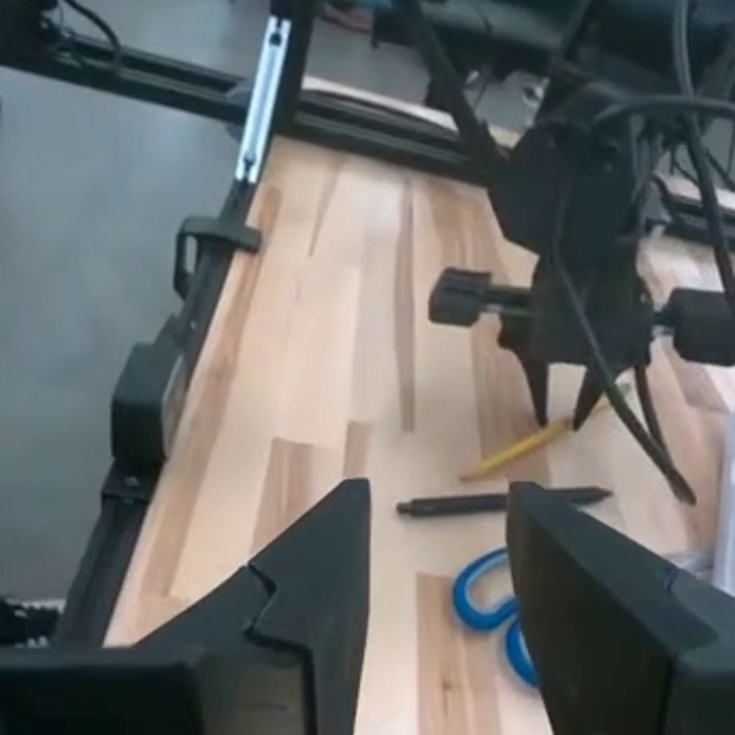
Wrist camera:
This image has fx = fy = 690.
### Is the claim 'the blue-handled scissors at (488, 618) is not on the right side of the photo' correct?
no

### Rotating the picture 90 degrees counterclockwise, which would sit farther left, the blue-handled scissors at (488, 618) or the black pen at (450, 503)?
the black pen

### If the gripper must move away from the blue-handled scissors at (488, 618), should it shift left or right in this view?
left

